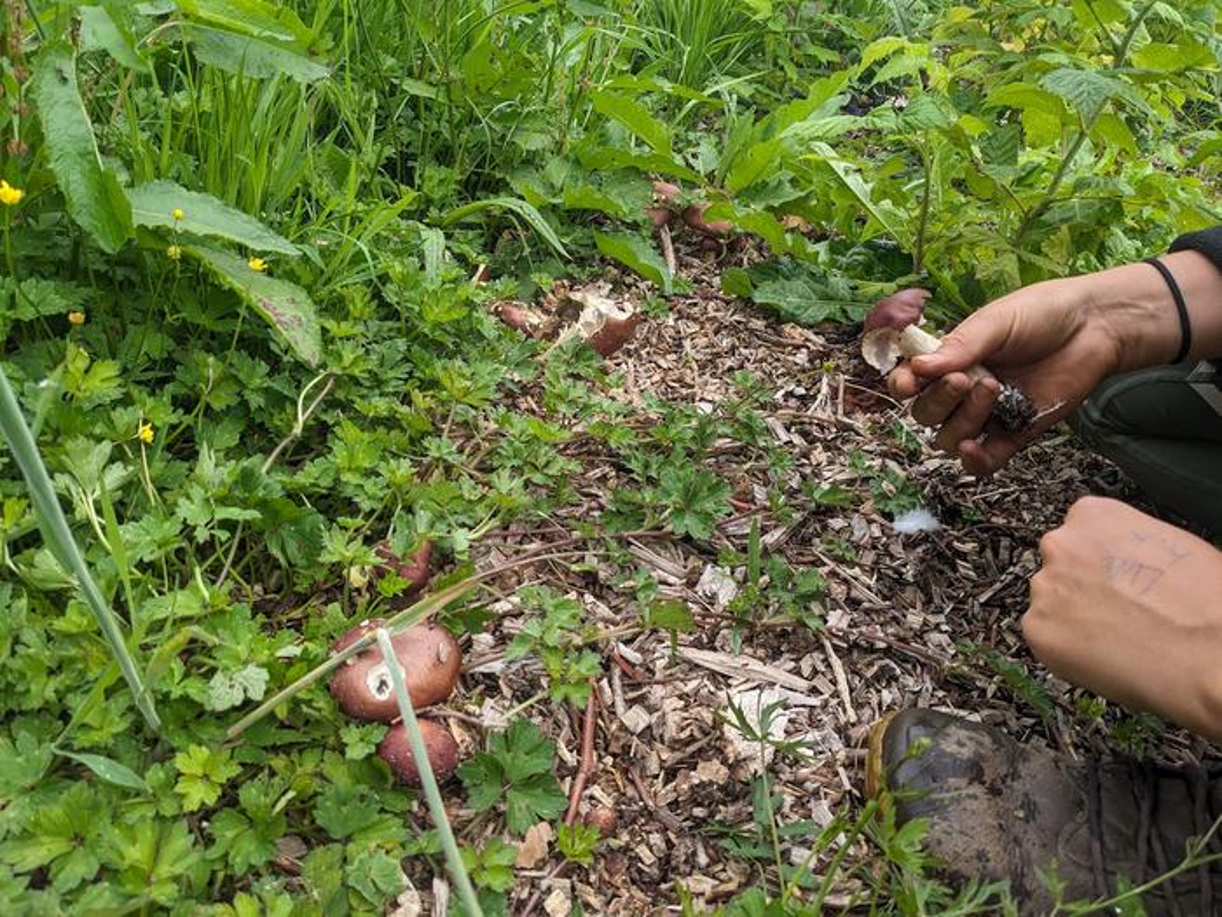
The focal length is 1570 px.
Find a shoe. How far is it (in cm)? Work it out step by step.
Pixel: (1048, 814)
Opposite edges: (866, 762), (1219, 863)
Span in the image = sqrt((1219 - 866)**2 + (863 - 762)**2) = 367 px
Real span ~ 17.0 cm
Distance = focal length * real span / span in the image = 1570 * 17.0 / 367 = 72.7 cm
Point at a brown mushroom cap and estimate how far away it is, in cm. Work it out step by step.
Pixel: (414, 661)
Opposite edges: (332, 692), (461, 652)
Span in the image = sqrt((461 - 332)**2 + (692 - 652)**2) = 135 px
Real span ~ 6.2 cm
Distance = focal length * real span / span in the image = 1570 * 6.2 / 135 = 72.1 cm
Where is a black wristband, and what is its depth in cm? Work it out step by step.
Pixel: (1177, 308)
Opposite edges: (1160, 261), (1186, 357)
Span in the image = sqrt((1186 - 1160)**2 + (357 - 261)**2) = 99 px
Real span ~ 5.5 cm
Distance = focal length * real span / span in the image = 1570 * 5.5 / 99 = 87.2 cm
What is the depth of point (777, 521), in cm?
87.6
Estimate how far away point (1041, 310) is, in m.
0.841
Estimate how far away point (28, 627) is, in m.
0.686
